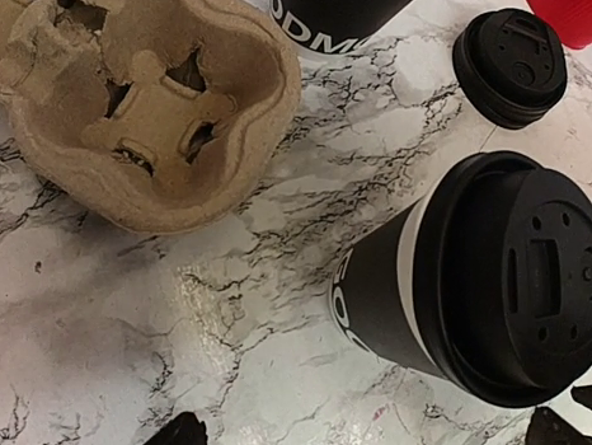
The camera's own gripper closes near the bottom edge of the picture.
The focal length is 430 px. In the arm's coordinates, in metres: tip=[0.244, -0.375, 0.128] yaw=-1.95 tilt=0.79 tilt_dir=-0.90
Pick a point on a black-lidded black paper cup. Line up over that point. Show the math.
Black-lidded black paper cup: pixel (484, 289)
Going straight down, the gripper lands at: (258, 375)
Offset right in the image ≈ 0.036 m
Offset up in the image ≈ 0.036 m
Image right, in the arm's axes = (cos(yaw), sin(yaw)) = (cos(-1.95), sin(-1.95)) = (-0.370, -0.929)
Image up, in the arm's axes = (-sin(yaw), cos(yaw)) = (0.929, -0.370)
Move = offset right × image right + offset up × image up = 0.036 × (-0.370, -0.929) + 0.036 × (0.929, -0.370) = (0.020, -0.047) m
New position = tip + move = (0.244, -0.375) + (0.020, -0.047) = (0.264, -0.422) m
Length of the move = √(0.020² + (-0.047)²) = 0.051 m
Lined up before moving (within 0.02 m)? 0.051 ≥ 0.02, so no
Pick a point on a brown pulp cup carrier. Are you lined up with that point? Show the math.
Brown pulp cup carrier: pixel (145, 85)
Going straight down, the gripper lands at: (258, 375)
Offset right in the image ≈ -0.066 m
Offset up in the image ≈ 0.132 m
Image right, in the arm's axes = (cos(yaw), sin(yaw)) = (cos(-1.95), sin(-1.95)) = (-0.370, -0.929)
Image up, in the arm's axes = (-sin(yaw), cos(yaw)) = (0.929, -0.370)
Move = offset right × image right + offset up × image up = -0.066 × (-0.370, -0.929) + 0.132 × (0.929, -0.370) = (0.147, 0.012) m
New position = tip + move = (0.244, -0.375) + (0.147, 0.012) = (0.391, -0.363) m
Length of the move = √(0.147² + 0.012²) = 0.147 m
Lined up (within 0.02 m)? 0.147 ≥ 0.02, so no
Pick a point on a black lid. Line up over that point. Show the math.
Black lid: pixel (507, 54)
Going straight down, the gripper lands at: (258, 375)
Offset right in the image ≈ 0.155 m
Offset up in the image ≈ 0.202 m
Image right, in the arm's axes = (cos(yaw), sin(yaw)) = (cos(-1.95), sin(-1.95)) = (-0.370, -0.929)
Image up, in the arm's axes = (-sin(yaw), cos(yaw)) = (0.929, -0.370)
Move = offset right × image right + offset up × image up = 0.155 × (-0.370, -0.929) + 0.202 × (0.929, -0.370) = (0.130, -0.219) m
New position = tip + move = (0.244, -0.375) + (0.130, -0.219) = (0.374, -0.594) m
Length of the move = √(0.130² + (-0.219)²) = 0.255 m
Lined up before moving (within 0.02 m)? 0.255 ≥ 0.02, so no
